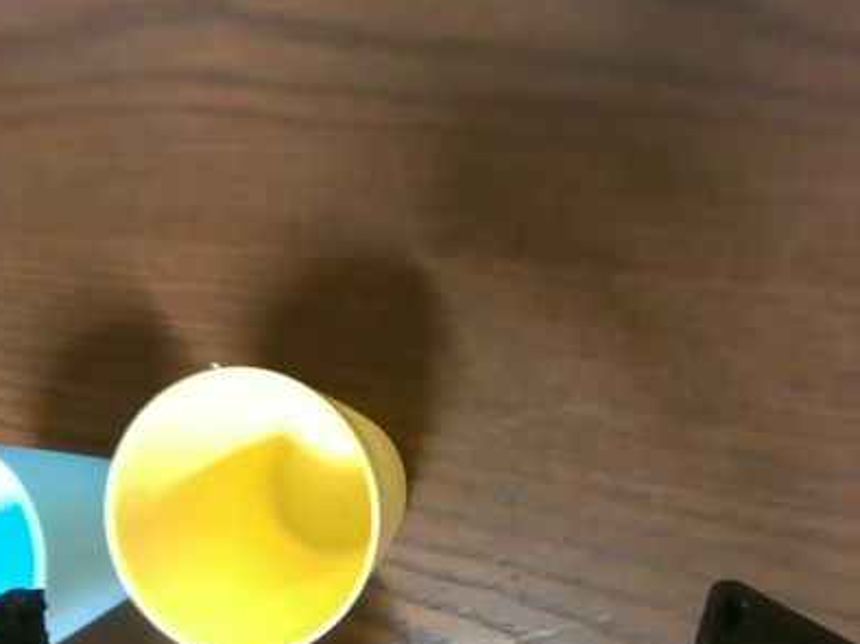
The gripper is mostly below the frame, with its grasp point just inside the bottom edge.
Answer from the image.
Question: How far does the arm still need to advance before the fingertips are even with the yellow cup at (258, 476)?
A: 29.8 cm B: 7.4 cm C: 14.8 cm
Answer: C

Question: left shift needed to align gripper with the yellow cup at (258, 476)?
A: No B: Yes
Answer: B

